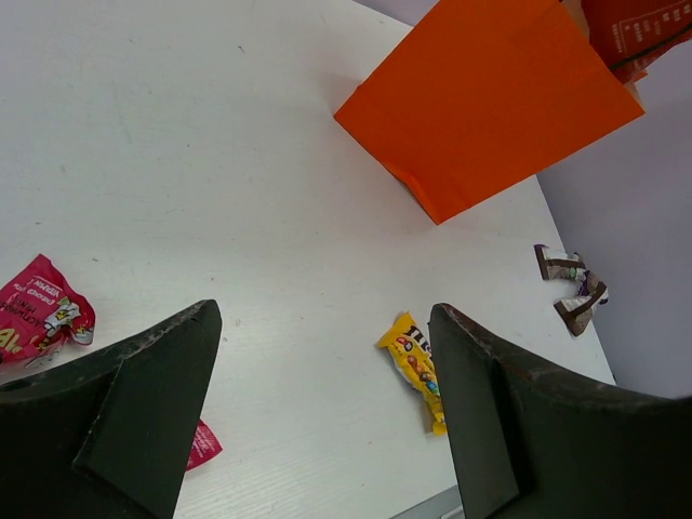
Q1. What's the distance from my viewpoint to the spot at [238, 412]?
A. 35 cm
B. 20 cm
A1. A. 35 cm

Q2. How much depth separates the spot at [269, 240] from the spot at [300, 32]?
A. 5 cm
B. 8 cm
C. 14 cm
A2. C. 14 cm

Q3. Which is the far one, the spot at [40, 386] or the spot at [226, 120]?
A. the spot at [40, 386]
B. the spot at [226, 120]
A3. B. the spot at [226, 120]

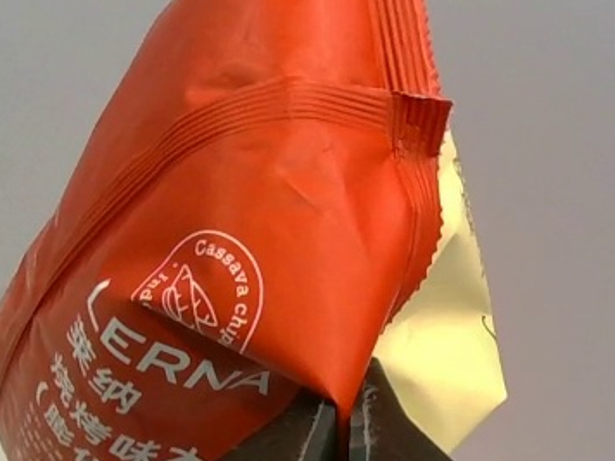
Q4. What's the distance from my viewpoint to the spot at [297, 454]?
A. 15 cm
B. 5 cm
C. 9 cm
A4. C. 9 cm

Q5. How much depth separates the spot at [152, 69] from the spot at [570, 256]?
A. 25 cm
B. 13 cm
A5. A. 25 cm

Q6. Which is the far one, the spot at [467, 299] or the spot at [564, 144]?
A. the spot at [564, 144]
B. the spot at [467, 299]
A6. A. the spot at [564, 144]

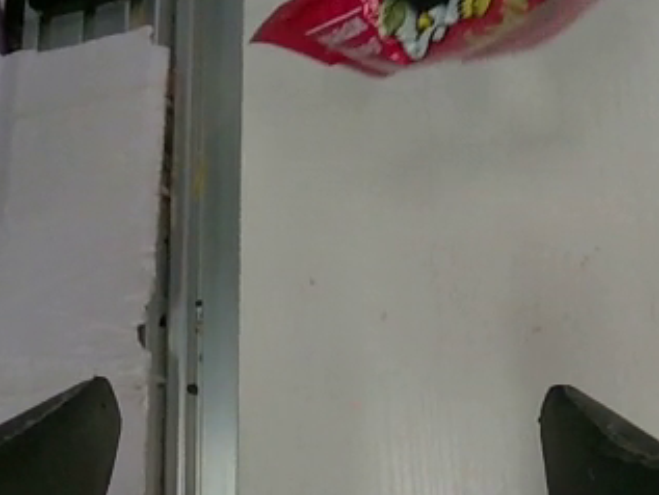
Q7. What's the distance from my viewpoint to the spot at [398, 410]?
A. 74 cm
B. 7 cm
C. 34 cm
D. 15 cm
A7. C. 34 cm

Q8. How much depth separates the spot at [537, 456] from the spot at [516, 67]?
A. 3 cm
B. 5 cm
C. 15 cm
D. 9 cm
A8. B. 5 cm

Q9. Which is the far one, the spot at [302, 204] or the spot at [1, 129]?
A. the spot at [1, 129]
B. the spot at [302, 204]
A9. A. the spot at [1, 129]

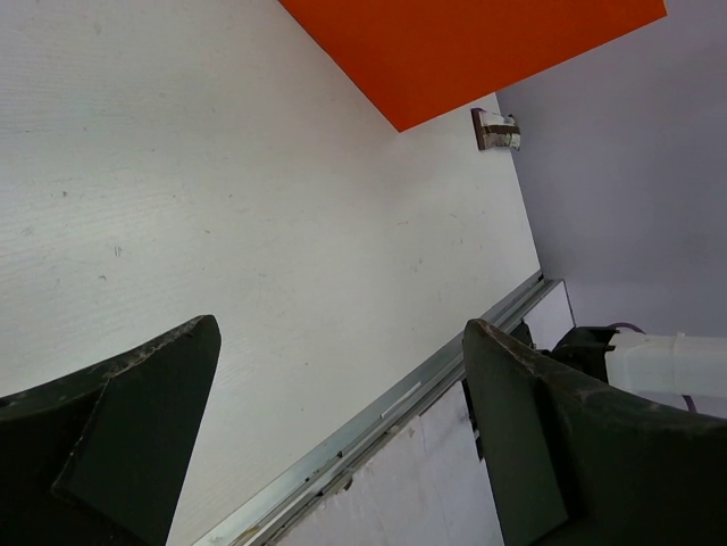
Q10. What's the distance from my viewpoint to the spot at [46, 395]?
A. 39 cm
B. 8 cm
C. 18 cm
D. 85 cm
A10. B. 8 cm

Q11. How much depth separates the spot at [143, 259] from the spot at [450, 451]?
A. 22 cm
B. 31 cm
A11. A. 22 cm

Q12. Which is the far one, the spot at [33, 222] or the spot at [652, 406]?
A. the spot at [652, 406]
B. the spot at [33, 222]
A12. B. the spot at [33, 222]

